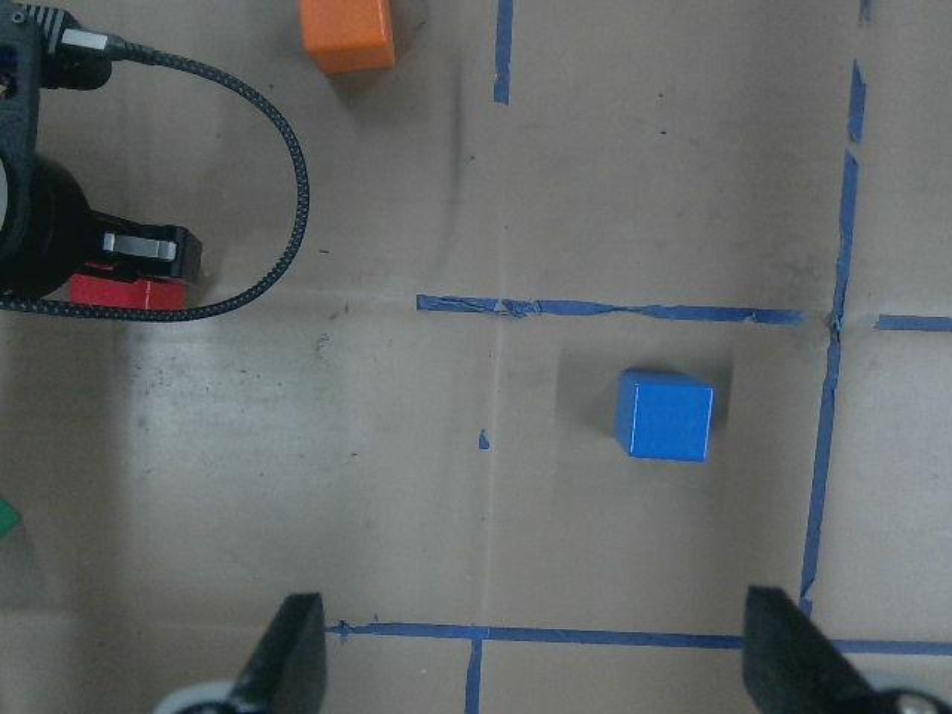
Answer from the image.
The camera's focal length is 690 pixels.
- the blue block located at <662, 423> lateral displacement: right: 4 inches
